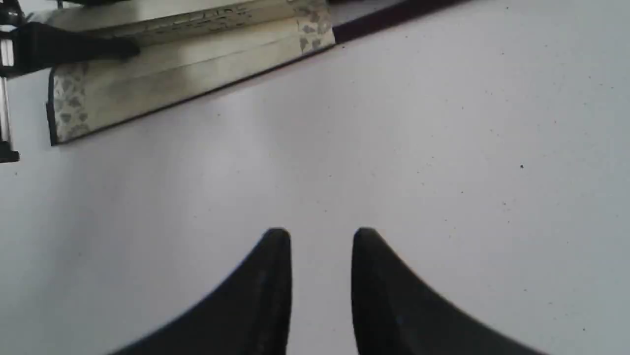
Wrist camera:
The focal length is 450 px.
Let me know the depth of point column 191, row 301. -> ~26.8 cm.
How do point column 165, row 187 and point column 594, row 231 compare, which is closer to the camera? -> Point column 594, row 231.
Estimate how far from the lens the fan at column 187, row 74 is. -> ~28.3 cm.
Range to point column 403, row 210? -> ~24.5 cm.
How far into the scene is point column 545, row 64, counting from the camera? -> ~23.3 cm.
